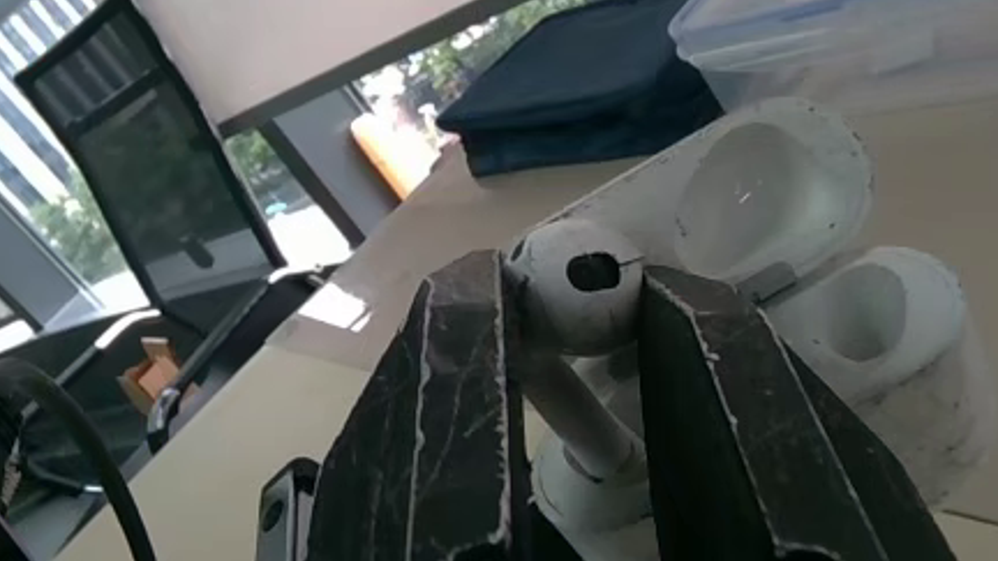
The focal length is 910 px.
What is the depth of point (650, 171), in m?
0.11
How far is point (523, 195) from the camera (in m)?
0.66
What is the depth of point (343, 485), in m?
0.07
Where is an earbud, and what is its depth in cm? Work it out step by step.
Location: (571, 294)
Edge pixels: (543, 225), (629, 339)
Span in the image = √((629 − 543)² + (339 − 225)²) = 143 px
True span ≈ 1.6 cm
Depth = focal length × true span / span in the image = 910 × 1.6 / 143 = 10.2 cm
